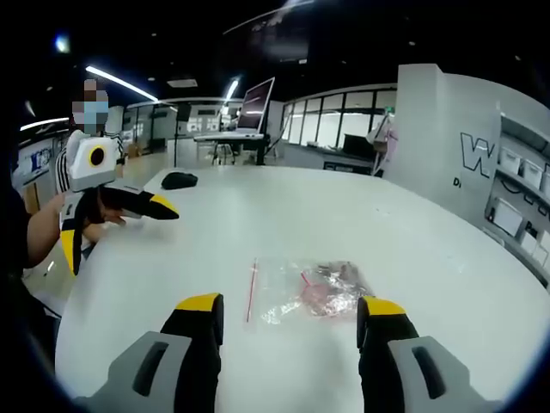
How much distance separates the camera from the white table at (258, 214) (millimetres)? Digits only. 342
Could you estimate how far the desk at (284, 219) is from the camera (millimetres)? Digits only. 336
